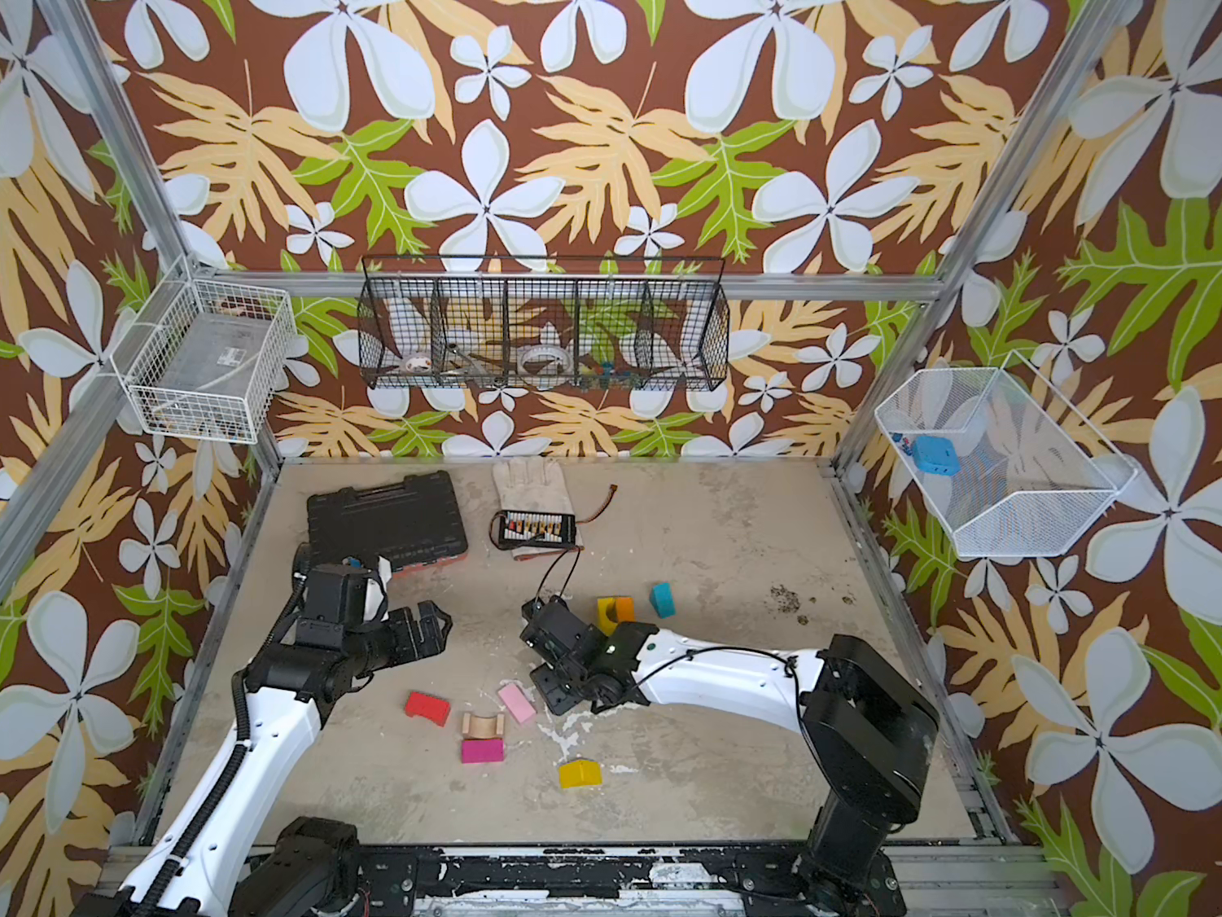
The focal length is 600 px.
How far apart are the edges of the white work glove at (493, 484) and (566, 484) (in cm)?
14.3
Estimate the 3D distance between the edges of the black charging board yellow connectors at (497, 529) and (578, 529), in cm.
14.7
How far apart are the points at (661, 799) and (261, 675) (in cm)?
56.6
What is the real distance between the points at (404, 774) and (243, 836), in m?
0.41
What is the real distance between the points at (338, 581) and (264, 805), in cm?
20.9
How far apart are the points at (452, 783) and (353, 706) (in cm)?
19.2
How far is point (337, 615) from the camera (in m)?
0.61
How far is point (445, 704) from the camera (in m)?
0.89
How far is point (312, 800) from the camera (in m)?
0.82
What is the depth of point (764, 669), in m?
0.52
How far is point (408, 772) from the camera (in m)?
0.85
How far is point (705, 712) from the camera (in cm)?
90.0
